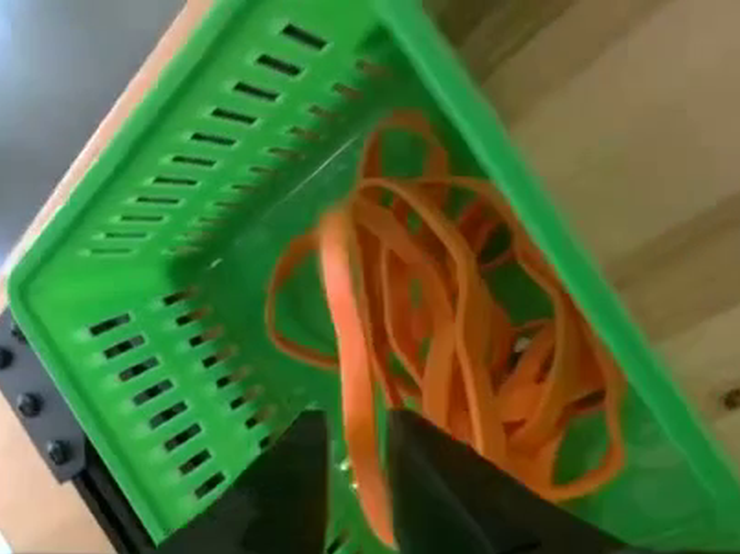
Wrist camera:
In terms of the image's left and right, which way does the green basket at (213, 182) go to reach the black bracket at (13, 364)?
left
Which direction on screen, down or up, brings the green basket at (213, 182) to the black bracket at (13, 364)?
down
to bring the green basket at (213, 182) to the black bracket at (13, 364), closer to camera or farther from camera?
farther
